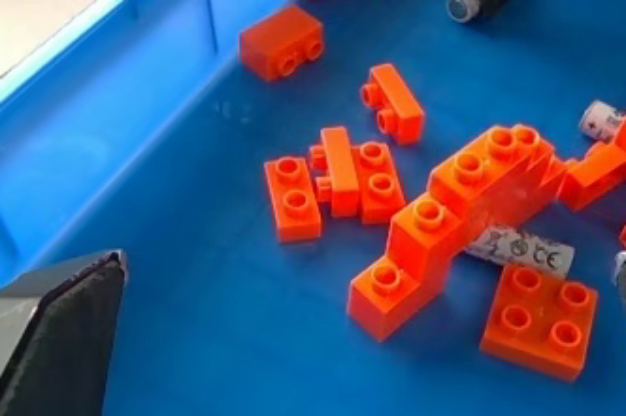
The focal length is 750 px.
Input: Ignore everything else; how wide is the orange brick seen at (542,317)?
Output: 29 mm
